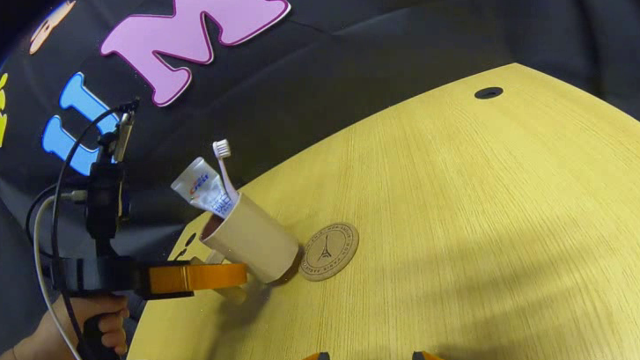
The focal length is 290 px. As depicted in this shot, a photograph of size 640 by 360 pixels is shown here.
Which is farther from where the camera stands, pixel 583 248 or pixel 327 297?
pixel 327 297

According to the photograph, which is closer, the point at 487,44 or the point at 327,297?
the point at 327,297

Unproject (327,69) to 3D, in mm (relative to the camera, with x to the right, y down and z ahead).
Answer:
(7, -263, 551)

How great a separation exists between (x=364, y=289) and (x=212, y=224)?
0.206 metres

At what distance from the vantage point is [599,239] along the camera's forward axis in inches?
5.22

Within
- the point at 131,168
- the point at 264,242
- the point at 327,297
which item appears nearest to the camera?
the point at 327,297

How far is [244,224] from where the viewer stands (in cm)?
30.4

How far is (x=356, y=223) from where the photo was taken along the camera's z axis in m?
0.342

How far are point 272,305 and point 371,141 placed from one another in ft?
1.172

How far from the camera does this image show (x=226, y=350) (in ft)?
0.959

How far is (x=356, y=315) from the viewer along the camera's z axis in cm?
22.7

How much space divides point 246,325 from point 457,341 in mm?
266

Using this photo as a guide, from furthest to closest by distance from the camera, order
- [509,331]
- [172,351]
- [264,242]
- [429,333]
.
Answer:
[172,351] > [264,242] > [429,333] > [509,331]

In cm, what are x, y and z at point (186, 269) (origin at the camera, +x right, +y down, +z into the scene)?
(-14.0, 9.5, 25.4)

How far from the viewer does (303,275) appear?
1.052 ft

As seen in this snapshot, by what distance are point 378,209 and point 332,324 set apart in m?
0.163

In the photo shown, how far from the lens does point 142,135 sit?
0.629 meters

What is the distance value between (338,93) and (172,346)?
654 millimetres

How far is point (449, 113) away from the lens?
0.430 m

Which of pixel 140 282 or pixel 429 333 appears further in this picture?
pixel 140 282

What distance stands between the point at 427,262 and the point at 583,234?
0.469 ft

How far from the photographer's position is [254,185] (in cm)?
72.9

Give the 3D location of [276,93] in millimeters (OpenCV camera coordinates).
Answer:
(-96, -215, 591)
